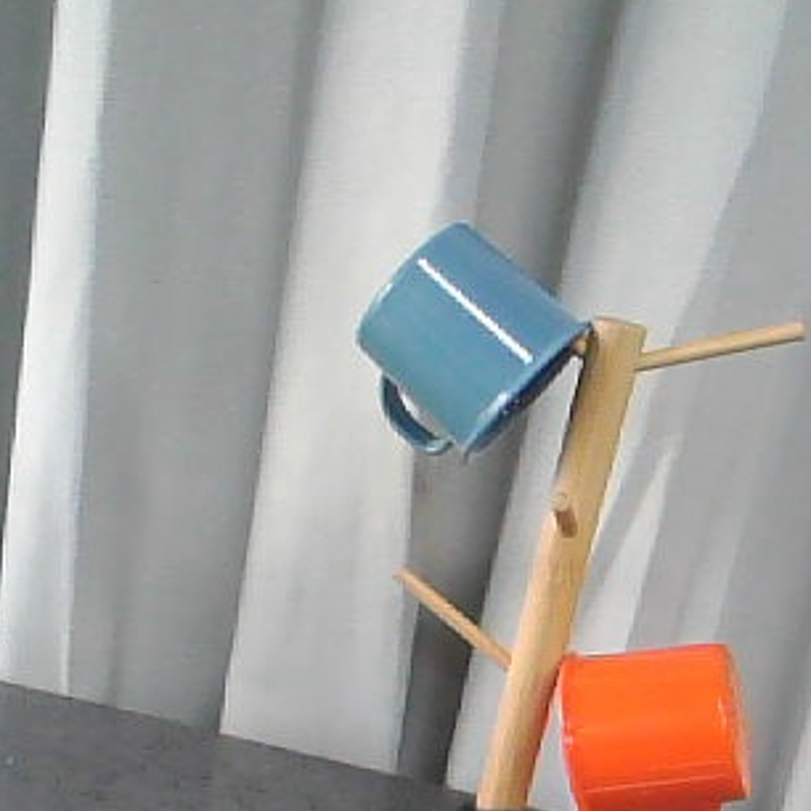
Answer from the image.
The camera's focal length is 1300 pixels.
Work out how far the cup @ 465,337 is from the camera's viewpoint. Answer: That's 48.1 centimeters.
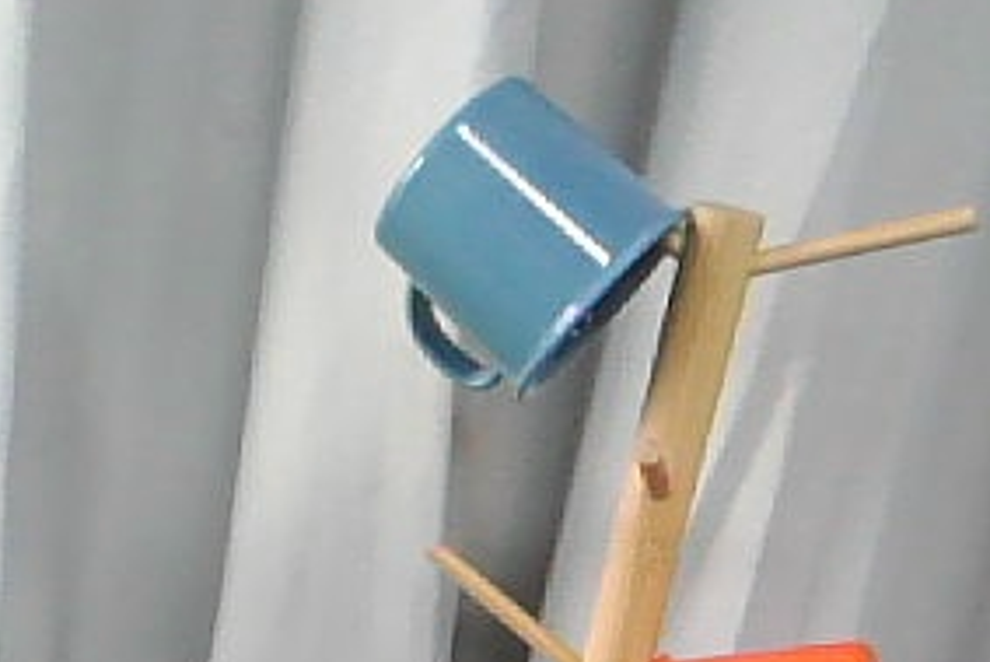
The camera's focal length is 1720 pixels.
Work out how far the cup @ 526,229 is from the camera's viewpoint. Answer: That's 47.3 centimeters.
